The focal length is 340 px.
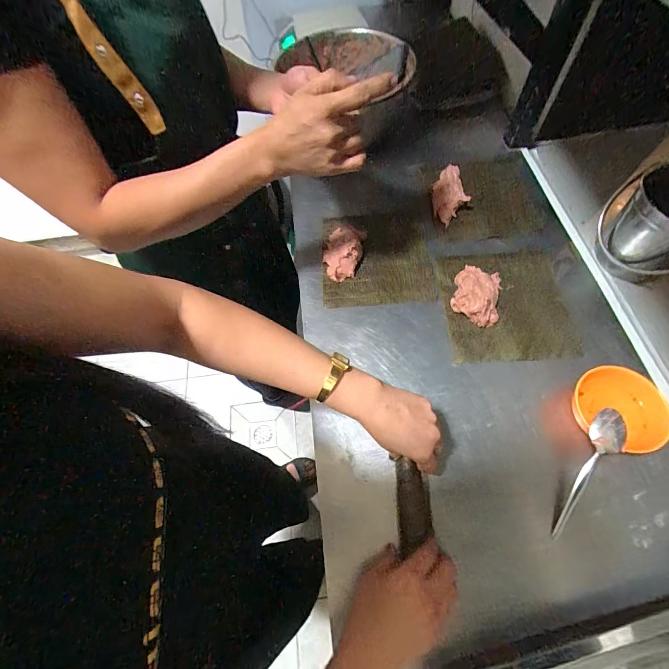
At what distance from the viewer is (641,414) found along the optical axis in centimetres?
40.6

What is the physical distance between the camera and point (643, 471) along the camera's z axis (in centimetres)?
41.5

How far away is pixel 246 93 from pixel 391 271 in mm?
346

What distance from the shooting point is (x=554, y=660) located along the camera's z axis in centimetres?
30.8

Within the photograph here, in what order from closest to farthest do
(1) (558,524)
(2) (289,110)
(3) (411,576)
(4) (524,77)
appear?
(3) (411,576) → (2) (289,110) → (1) (558,524) → (4) (524,77)

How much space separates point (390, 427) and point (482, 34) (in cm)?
63.0

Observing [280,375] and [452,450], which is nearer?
[280,375]

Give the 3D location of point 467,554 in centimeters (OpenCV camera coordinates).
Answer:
(15.4, 25.6, 39.0)

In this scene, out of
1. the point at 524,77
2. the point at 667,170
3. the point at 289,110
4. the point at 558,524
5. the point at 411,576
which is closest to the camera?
the point at 411,576

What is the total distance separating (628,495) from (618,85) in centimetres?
69.6

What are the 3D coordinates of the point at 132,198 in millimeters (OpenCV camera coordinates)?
(-229, -154, 387)

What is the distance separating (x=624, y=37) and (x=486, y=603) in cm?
85.7

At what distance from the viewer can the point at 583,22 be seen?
52.0 centimetres

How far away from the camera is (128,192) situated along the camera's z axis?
38.2 cm

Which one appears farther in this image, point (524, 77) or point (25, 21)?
point (524, 77)

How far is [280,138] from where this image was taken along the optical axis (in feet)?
1.20

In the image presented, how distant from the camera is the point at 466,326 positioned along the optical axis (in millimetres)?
521

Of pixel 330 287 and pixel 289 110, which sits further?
pixel 330 287

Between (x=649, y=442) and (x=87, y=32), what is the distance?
0.76 metres

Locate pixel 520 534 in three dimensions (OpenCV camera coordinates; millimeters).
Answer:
(222, 239, 400)

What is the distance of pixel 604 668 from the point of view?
333 mm

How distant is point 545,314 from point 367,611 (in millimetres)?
469

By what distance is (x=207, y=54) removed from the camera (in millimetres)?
440
